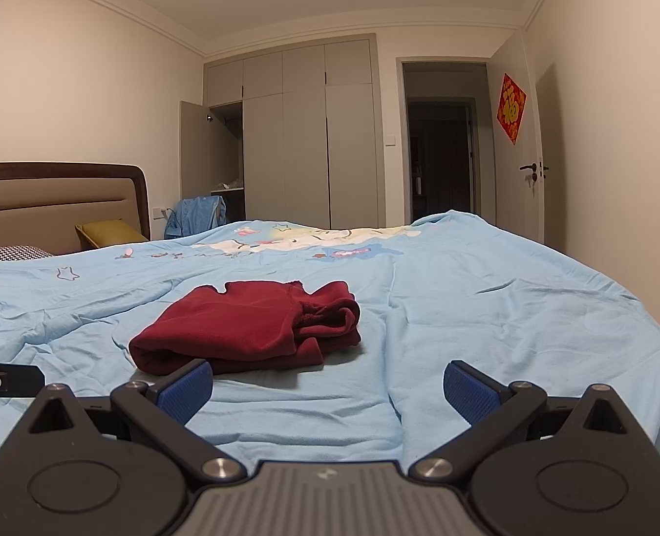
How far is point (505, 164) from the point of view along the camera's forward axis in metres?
2.56

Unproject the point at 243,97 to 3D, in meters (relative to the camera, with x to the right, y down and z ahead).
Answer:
(-0.841, -1.669, 3.189)

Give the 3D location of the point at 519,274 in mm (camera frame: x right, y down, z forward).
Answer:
(360, 11, 623)

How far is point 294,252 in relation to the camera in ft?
3.85

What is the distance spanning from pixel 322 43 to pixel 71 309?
10.752ft

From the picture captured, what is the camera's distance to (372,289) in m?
0.64

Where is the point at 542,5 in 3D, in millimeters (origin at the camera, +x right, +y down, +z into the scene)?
(1688, -2102, 1920)

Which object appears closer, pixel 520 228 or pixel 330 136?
pixel 520 228

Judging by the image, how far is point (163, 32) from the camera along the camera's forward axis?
2510 mm

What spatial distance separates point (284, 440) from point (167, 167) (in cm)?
315.0

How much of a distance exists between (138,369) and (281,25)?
3.61 metres

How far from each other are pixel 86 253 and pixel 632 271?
2.52m

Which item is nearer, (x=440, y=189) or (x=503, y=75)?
(x=503, y=75)

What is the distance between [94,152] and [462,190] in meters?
4.06

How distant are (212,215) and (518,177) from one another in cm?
243.6

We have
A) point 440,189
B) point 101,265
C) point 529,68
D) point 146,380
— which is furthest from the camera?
point 440,189

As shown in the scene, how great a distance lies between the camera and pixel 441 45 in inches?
106.02

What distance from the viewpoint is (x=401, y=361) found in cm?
35.9

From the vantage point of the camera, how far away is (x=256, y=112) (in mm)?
3182

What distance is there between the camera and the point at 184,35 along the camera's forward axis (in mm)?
2785

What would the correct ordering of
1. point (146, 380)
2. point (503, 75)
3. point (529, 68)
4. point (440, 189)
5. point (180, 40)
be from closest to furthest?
point (146, 380), point (529, 68), point (503, 75), point (180, 40), point (440, 189)

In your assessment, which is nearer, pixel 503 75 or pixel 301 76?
pixel 503 75

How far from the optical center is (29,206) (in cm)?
141.7
